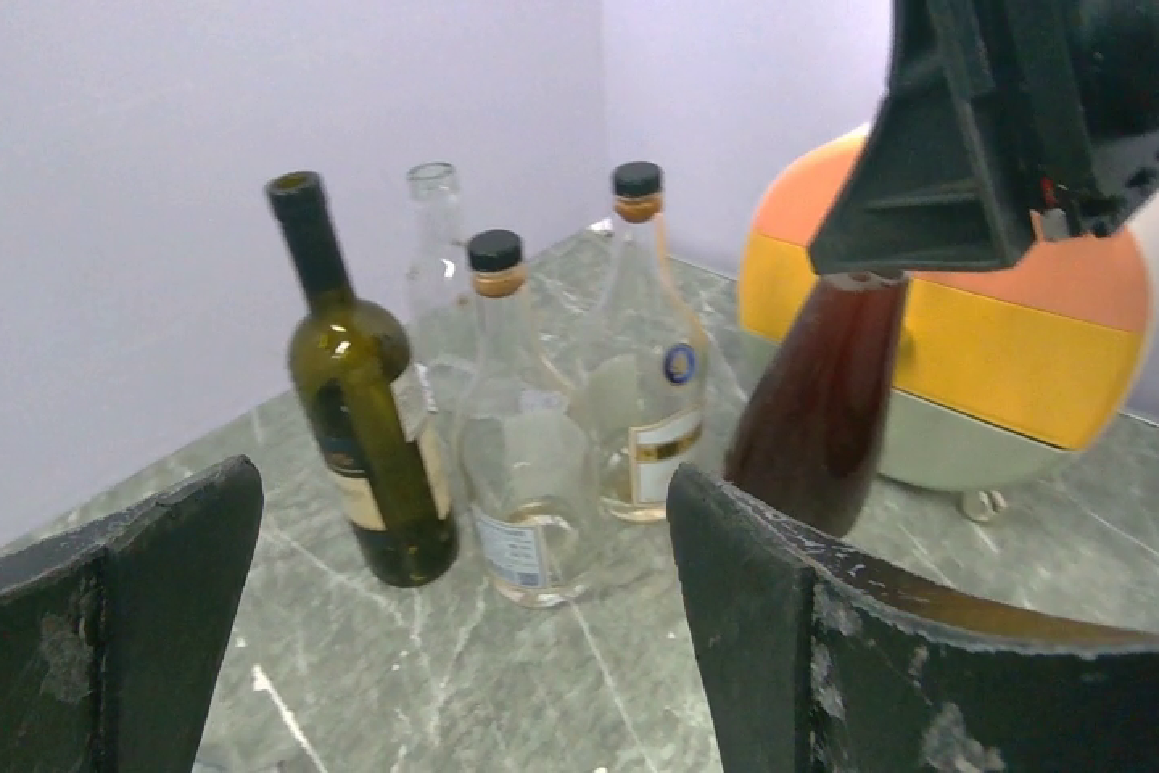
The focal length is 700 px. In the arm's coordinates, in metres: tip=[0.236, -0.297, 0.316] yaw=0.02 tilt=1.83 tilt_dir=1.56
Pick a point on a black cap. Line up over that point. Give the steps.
Black cap: at (494, 248)
Going straight down, the gripper lands: below the image
Error right in the image ≈ 0.000 m
Error up in the image ≈ 0.209 m
Image right, in the arm's axes = (cos(yaw), sin(yaw)) = (cos(0.02), sin(0.02)) = (1.000, 0.020)
Image up, in the arm's axes = (-sin(yaw), cos(yaw)) = (-0.020, 1.000)
Move = error right × image right + error up × image up = 0.000 × (1.000, 0.020) + 0.209 × (-0.020, 1.000) = (-0.004, 0.209) m
New position = tip + move = (0.236, -0.297) + (-0.004, 0.209) = (0.232, -0.088) m
Length of the move = √((-0.004)² + 0.209²) = 0.209 m
Lined up already (within 0.02 m)? 0.209 ≥ 0.02, so no
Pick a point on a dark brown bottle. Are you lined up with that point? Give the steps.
Dark brown bottle: at (802, 454)
Going straight down, the gripper lands: below the image
Error right in the image ≈ 0.143 m
Error up in the image ≈ 0.152 m
Image right, in the arm's axes = (cos(yaw), sin(yaw)) = (cos(0.02), sin(0.02)) = (1.000, 0.020)
Image up, in the arm's axes = (-sin(yaw), cos(yaw)) = (-0.020, 1.000)
Move = error right × image right + error up × image up = 0.143 × (1.000, 0.020) + 0.152 × (-0.020, 1.000) = (0.140, 0.155) m
New position = tip + move = (0.236, -0.297) + (0.140, 0.155) = (0.376, -0.142) m
Length of the move = √(0.140² + 0.155²) = 0.209 m
Lined up (within 0.02 m)? 0.209 ≥ 0.02, so no
